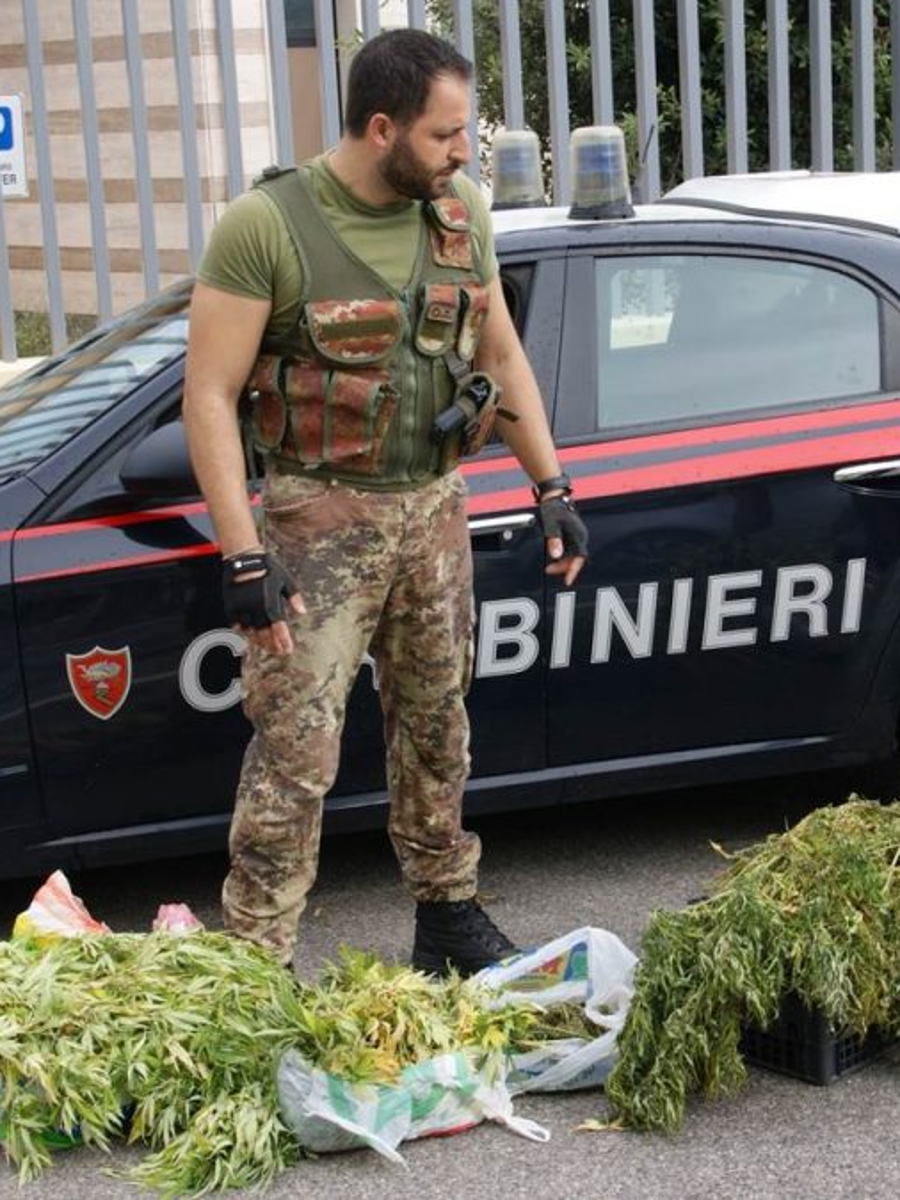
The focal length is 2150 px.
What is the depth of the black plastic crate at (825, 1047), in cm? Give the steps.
Edges: (741, 1051), (891, 1043)
Physical span ≈ 28.2 cm
Apparent span = √((891 - 741)² + (1051 - 1043)²) = 150 px
Depth = focal length · physical span / apparent span = 2150 · 28.2 / 150 = 404.2 cm
